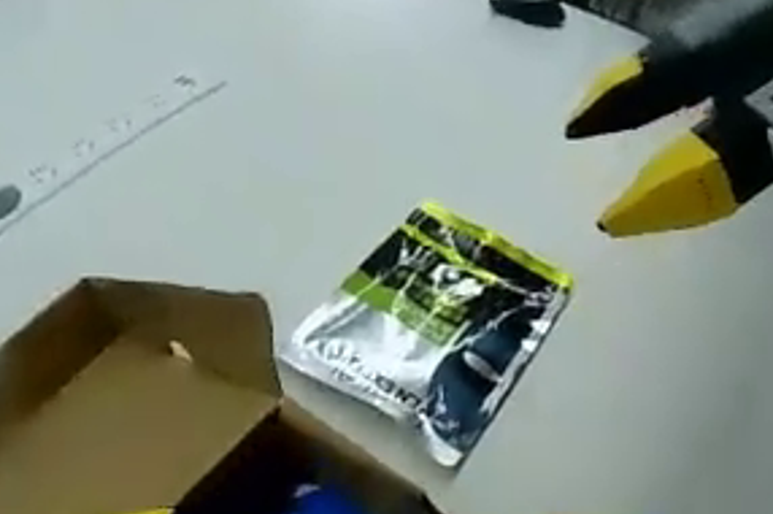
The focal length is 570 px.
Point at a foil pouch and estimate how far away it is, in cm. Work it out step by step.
Location: (431, 325)
Opposite edges: (354, 270), (518, 380)
Span in pixels = √((518 − 354)² + (380 − 270)²) = 197 px
Physical span ≈ 12.0 cm
Distance = focal length × physical span / span in pixels = 570 × 12.0 / 197 = 34.7 cm
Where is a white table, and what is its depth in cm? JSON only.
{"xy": [255, 136], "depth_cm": 45.4}
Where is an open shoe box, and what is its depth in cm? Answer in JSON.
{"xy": [39, 488], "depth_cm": 21.1}
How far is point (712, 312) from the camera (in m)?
0.346
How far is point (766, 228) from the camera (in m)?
0.408
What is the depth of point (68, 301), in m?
0.281
